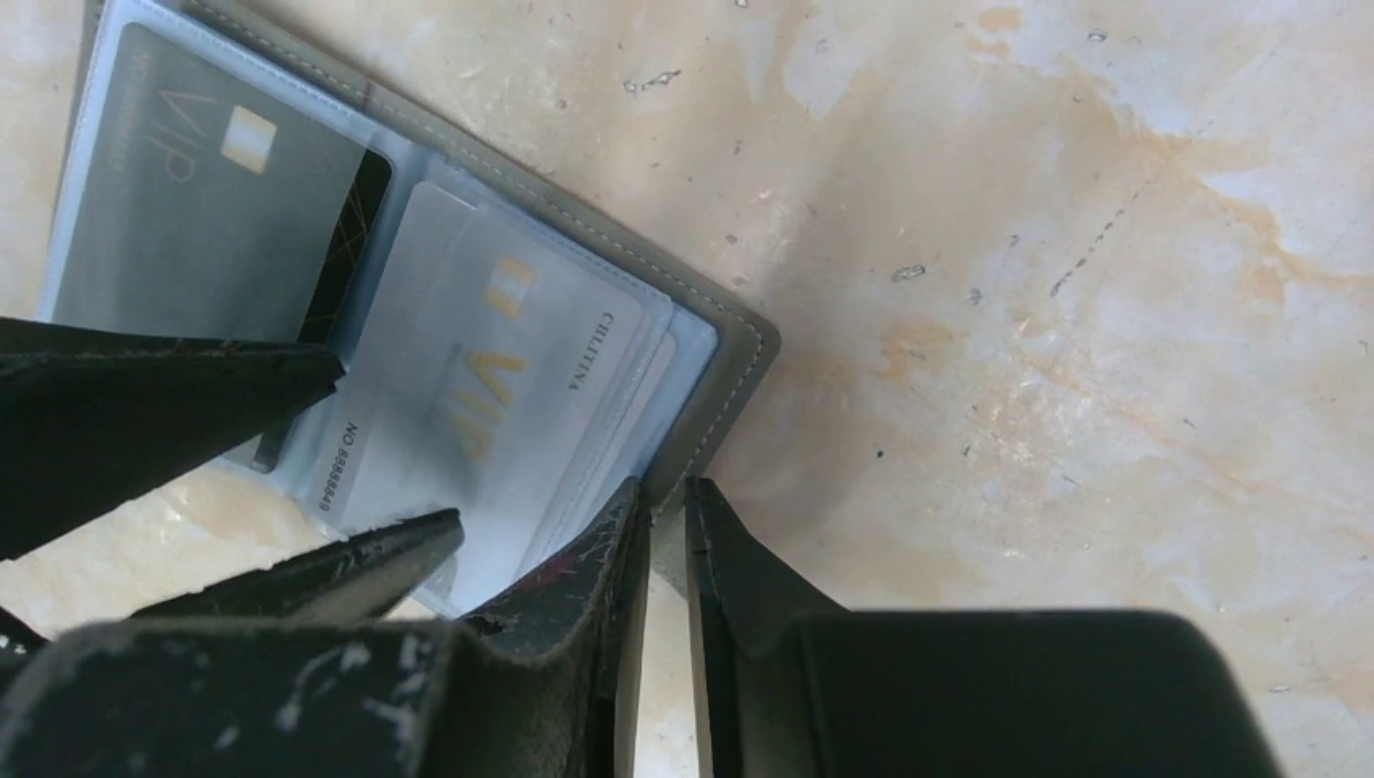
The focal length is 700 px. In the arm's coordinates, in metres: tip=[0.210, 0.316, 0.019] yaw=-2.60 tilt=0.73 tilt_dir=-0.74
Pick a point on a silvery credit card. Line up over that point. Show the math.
Silvery credit card: pixel (507, 331)
Spot straight below the gripper: (672, 486)
Error right in the image ≈ -0.033 m
Error up in the image ≈ 0.033 m
Image right, in the arm's axes = (cos(yaw), sin(yaw)) = (cos(-2.60), sin(-2.60)) = (-0.857, -0.516)
Image up, in the arm's axes = (-sin(yaw), cos(yaw)) = (0.516, -0.857)
Move = error right × image right + error up × image up = -0.033 × (-0.857, -0.516) + 0.033 × (0.516, -0.857) = (0.045, -0.011) m
Goal = tip + move = (0.210, 0.316) + (0.045, -0.011) = (0.255, 0.305) m
Length of the move = √(0.045² + (-0.011)²) = 0.046 m
Lined up to begin with (within 0.02 m)? 0.046 ≥ 0.02, so no
